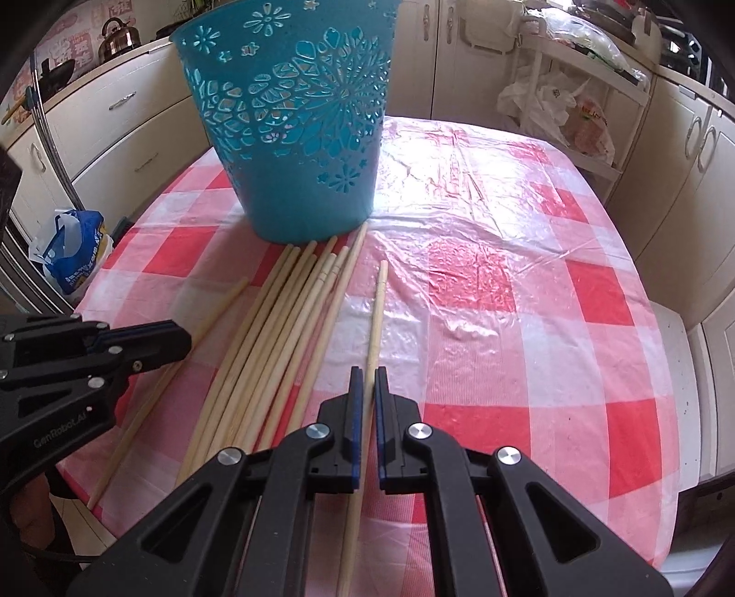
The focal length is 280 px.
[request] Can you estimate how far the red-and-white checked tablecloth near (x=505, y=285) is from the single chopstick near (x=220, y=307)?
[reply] ~178 mm
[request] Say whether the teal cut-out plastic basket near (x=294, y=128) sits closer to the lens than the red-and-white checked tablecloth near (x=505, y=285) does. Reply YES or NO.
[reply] YES
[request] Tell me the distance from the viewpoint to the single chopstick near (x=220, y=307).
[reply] ~158 mm
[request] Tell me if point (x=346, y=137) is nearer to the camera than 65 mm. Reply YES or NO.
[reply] NO
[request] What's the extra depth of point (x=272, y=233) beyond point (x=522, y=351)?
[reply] ~41 mm
